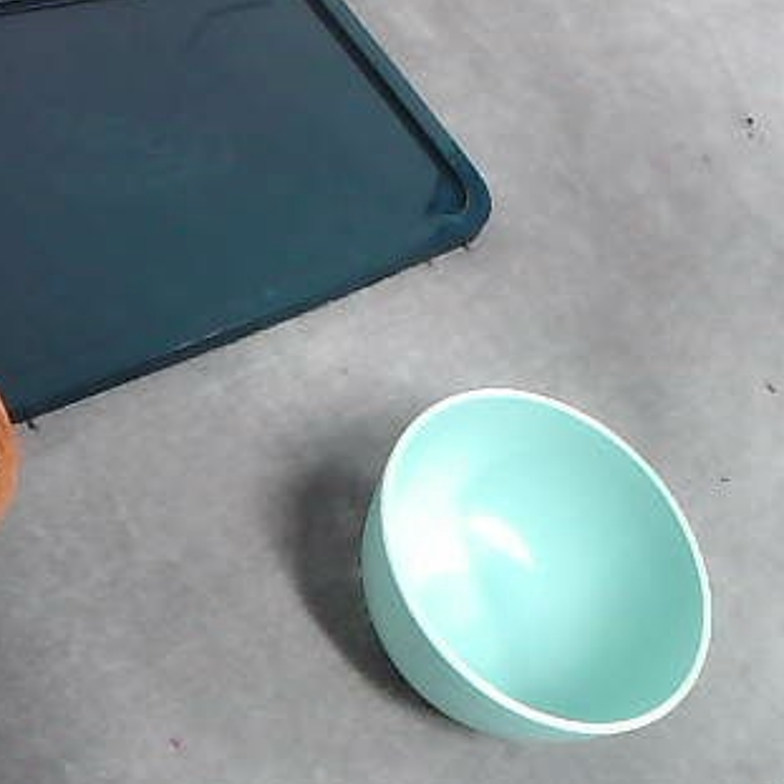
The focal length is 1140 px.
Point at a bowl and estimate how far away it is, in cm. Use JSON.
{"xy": [540, 565], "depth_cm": 41.7}
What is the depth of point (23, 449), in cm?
35.3
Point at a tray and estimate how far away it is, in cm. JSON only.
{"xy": [89, 165], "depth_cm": 41.1}
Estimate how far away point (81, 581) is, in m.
0.342
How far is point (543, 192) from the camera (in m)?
0.532
